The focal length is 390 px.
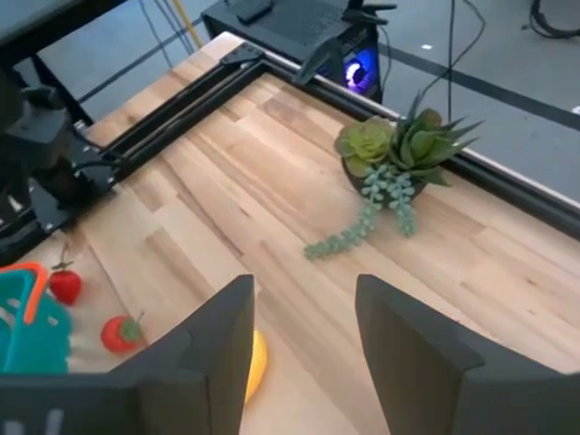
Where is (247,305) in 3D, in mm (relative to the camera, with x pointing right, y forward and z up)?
(-10, 86, -19)

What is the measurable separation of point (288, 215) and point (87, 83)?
2565 millimetres

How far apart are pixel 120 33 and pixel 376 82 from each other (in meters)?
2.409

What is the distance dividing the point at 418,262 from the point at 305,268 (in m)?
0.120

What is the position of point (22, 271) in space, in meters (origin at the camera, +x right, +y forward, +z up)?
(-0.295, 0.416, -0.059)

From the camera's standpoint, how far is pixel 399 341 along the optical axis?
0.261ft

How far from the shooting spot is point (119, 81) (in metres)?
2.470

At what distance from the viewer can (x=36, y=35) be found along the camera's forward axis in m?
0.690

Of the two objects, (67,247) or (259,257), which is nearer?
(259,257)

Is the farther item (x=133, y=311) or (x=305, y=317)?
(x=133, y=311)

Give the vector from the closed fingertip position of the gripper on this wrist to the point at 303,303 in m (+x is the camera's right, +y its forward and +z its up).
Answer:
(0.008, 0.305, -0.072)

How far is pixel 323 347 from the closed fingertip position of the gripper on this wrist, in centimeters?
29.7

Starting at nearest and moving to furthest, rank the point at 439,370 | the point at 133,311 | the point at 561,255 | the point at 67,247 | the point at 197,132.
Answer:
1. the point at 439,370
2. the point at 561,255
3. the point at 133,311
4. the point at 67,247
5. the point at 197,132

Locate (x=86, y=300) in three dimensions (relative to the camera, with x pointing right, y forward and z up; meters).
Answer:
(-0.258, 0.483, -0.105)

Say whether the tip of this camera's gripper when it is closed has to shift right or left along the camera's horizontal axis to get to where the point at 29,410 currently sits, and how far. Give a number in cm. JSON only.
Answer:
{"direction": "left", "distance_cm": 3.0}

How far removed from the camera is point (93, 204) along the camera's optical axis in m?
0.579

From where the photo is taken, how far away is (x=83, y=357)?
43.8 centimetres

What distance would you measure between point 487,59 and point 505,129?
44.5cm

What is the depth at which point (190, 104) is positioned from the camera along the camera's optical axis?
0.643 metres

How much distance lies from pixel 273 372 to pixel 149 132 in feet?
1.436

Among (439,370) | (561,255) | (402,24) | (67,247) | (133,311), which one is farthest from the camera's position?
(402,24)

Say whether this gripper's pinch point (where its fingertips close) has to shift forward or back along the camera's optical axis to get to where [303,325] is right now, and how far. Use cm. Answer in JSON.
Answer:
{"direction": "forward", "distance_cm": 29.1}

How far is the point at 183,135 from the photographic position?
24.43 inches

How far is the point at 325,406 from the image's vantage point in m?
0.354

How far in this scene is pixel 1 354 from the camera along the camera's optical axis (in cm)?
46.3

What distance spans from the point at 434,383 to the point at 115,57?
305.3cm

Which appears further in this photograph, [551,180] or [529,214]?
[551,180]
